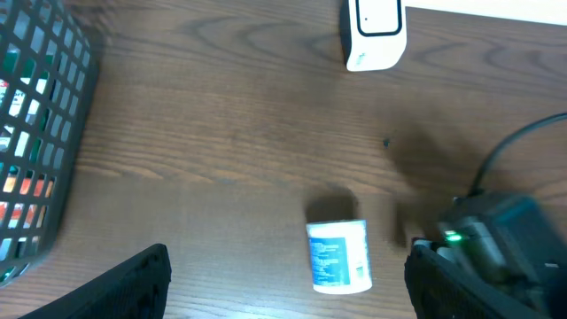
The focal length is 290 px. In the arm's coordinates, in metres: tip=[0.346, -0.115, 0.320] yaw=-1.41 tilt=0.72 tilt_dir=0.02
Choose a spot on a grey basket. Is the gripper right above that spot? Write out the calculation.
Grey basket: pixel (50, 69)
Going straight down, the gripper lands at: (257, 239)
Gap right in the picture ≈ -0.252 m
Gap up in the picture ≈ 0.194 m
Picture right, in the arm's axes = (cos(yaw), sin(yaw)) = (cos(-1.41), sin(-1.41)) = (0.160, -0.987)
Picture up, in the arm's axes = (-sin(yaw), cos(yaw)) = (0.987, 0.160)
Move = gap right × picture right + gap up × picture up = -0.252 × (0.160, -0.987) + 0.194 × (0.987, 0.160) = (0.151, 0.280) m
Goal = tip + move = (0.346, -0.115) + (0.151, 0.280) = (0.497, 0.165) m
Length of the move = √(0.151² + 0.280²) = 0.318 m
Lined up (within 0.02 m)? 0.318 ≥ 0.02, so no
